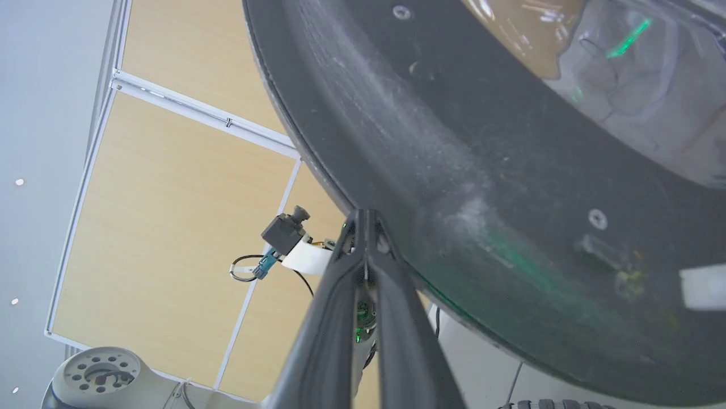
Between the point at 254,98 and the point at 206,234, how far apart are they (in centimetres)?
56.2

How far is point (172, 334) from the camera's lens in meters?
1.138

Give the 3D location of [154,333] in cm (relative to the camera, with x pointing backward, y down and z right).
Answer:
(-112.7, 55.1, -86.6)

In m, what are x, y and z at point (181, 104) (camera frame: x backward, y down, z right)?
(-1.013, -0.356, -0.667)

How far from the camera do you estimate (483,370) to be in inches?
28.66

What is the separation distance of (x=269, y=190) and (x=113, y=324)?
2.809 ft

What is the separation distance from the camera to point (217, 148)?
1057 millimetres

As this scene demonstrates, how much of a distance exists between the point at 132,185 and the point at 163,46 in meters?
0.522

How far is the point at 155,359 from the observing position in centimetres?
114.2

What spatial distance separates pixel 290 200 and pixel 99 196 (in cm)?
71.2

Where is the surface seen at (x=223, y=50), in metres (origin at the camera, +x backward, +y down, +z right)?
(-0.993, -0.543, -0.501)

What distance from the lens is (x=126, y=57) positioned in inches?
37.46

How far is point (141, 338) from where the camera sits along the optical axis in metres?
1.123

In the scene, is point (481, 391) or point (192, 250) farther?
point (192, 250)

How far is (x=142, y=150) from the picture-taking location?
1.018 metres

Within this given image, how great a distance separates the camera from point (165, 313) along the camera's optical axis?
1.121 meters

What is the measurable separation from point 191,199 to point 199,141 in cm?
22.5

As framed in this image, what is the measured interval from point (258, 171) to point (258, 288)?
1.569 ft

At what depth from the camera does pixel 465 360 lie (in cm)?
80.5

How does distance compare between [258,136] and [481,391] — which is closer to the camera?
[481,391]

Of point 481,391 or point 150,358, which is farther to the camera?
point 150,358
